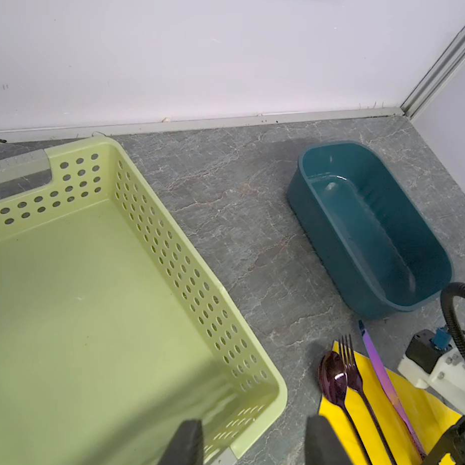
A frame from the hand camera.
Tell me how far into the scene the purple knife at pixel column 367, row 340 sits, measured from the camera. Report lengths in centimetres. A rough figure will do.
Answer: 43 cm
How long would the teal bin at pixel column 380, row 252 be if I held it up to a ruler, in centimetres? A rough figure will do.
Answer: 26 cm
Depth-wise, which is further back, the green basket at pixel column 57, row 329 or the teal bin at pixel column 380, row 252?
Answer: the teal bin
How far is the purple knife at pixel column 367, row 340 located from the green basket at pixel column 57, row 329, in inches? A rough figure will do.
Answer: 14 in
